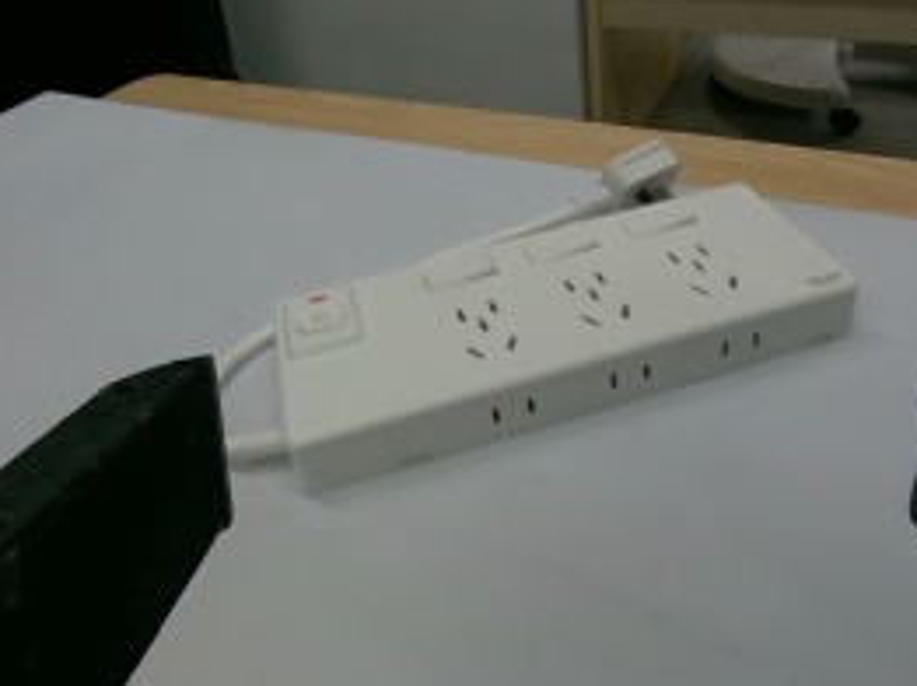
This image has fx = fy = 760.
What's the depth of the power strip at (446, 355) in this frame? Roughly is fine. The range from the camera to the power strip at (446, 355) is 27 cm.
